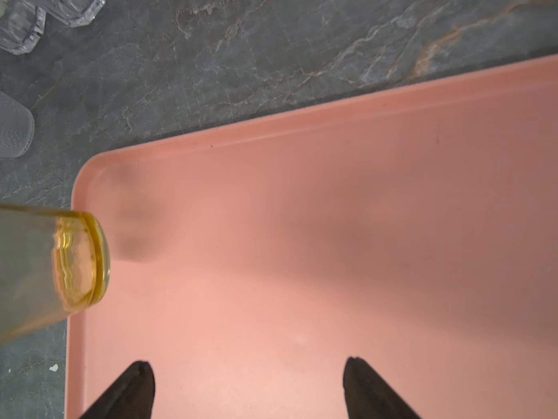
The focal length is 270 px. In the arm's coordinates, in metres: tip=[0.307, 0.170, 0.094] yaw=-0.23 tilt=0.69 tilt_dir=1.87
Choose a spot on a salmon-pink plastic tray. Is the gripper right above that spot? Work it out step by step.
Salmon-pink plastic tray: at (412, 227)
Going straight down, the gripper lands at: (295, 318)
Offset right in the image ~ 0.068 m
Offset up in the image ~ 0.051 m
Image right, in the arm's axes = (cos(yaw), sin(yaw)) = (cos(-0.23), sin(-0.23)) = (0.974, -0.228)
Image up, in the arm's axes = (-sin(yaw), cos(yaw)) = (0.228, 0.974)
Move = offset right * image right + offset up * image up = 0.068 * (0.974, -0.228) + 0.051 * (0.228, 0.974) = (0.078, 0.034) m
New position = tip + move = (0.307, 0.170) + (0.078, 0.034) = (0.385, 0.204) m
Distance to move = sqrt(0.078**2 + 0.034**2) = 0.085 m
Lined up (within 0.02 m)? 0.085 >= 0.02, so no
